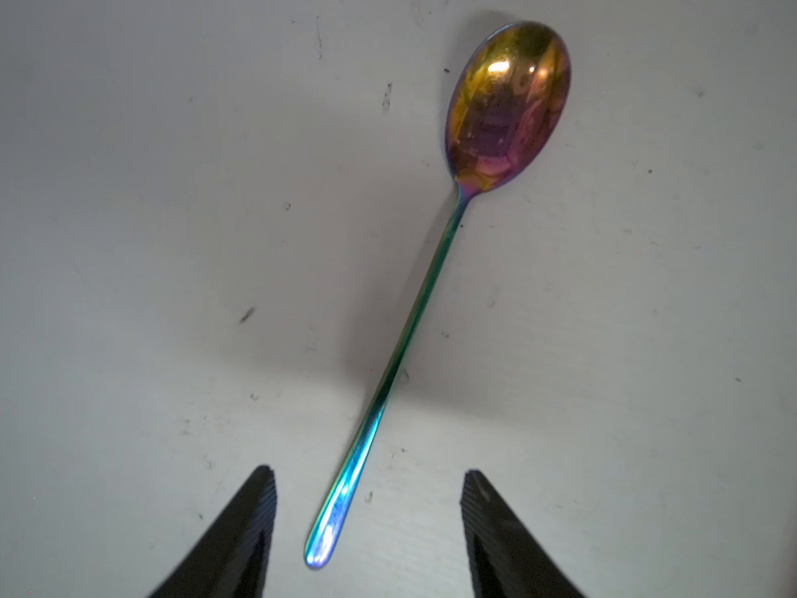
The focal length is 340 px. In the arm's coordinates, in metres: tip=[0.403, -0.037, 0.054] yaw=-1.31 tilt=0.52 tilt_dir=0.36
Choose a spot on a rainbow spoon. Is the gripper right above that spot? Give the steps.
Rainbow spoon: pixel (416, 305)
Spot straight below the gripper: (377, 428)
Gap right in the picture ≈ 0.016 m
Gap up in the picture ≈ 0.048 m
Picture right, in the arm's axes = (cos(yaw), sin(yaw)) = (cos(-1.31), sin(-1.31)) = (0.258, -0.966)
Picture up, in the arm's axes = (-sin(yaw), cos(yaw)) = (0.966, 0.258)
Move = gap right × picture right + gap up × picture up = 0.016 × (0.258, -0.966) + 0.048 × (0.966, 0.258) = (0.050, -0.003) m
New position = tip + move = (0.403, -0.037) + (0.050, -0.003) = (0.453, -0.040) m
Distance to move = √(0.050² + (-0.003)²) = 0.050 m
Lined up (within 0.02 m)? 0.050 ≥ 0.02, so no
